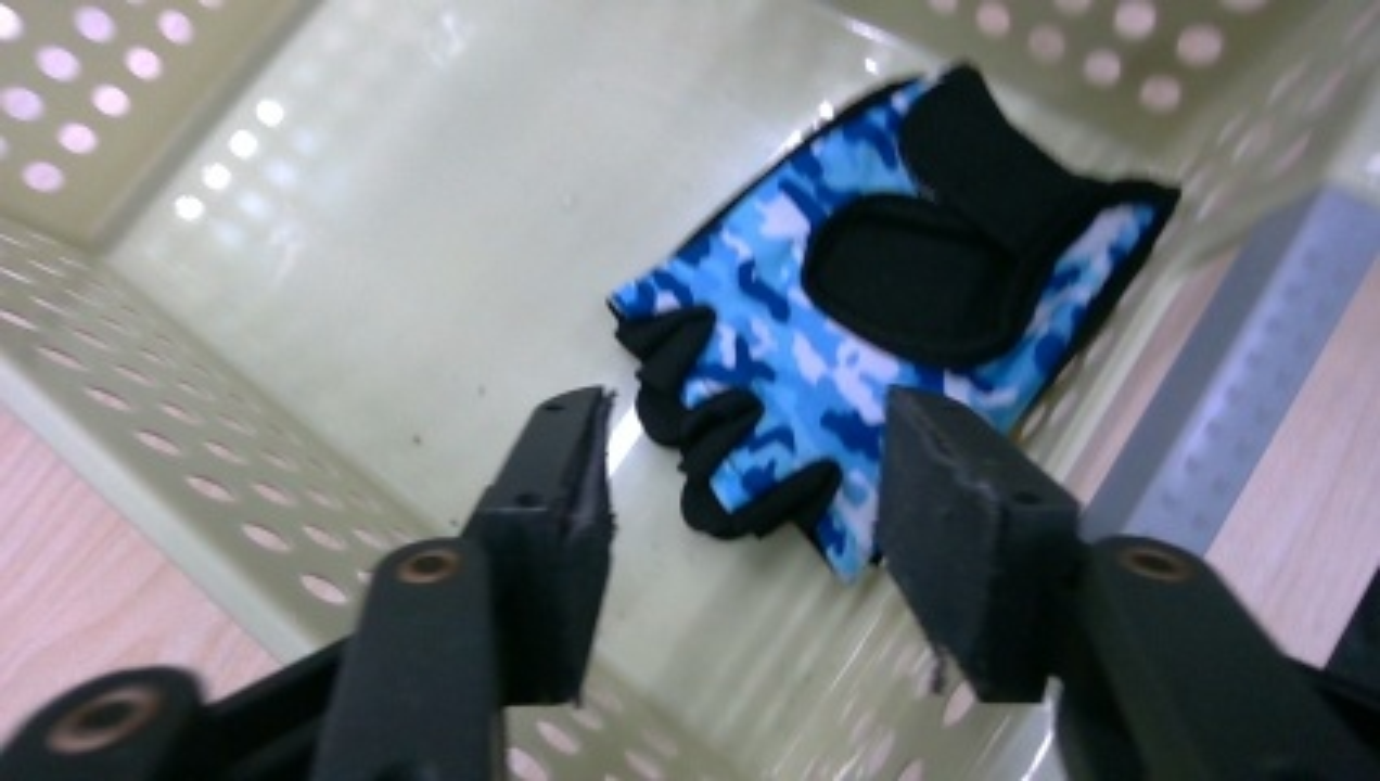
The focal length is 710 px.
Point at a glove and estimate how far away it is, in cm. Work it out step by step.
Pixel: (916, 261)
Edge pixels: (688, 479), (1035, 146)
Apparent size = √((1035 - 688)² + (479 - 146)²) = 481 px
Physical size ≈ 11.1 cm
Distance = focal length × physical size / apparent size = 710 × 11.1 / 481 = 16.4 cm
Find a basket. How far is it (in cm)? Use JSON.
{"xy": [343, 193], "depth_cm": 21.8}
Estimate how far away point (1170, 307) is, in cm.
13.0
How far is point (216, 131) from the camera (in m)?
0.23
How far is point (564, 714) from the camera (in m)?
0.14
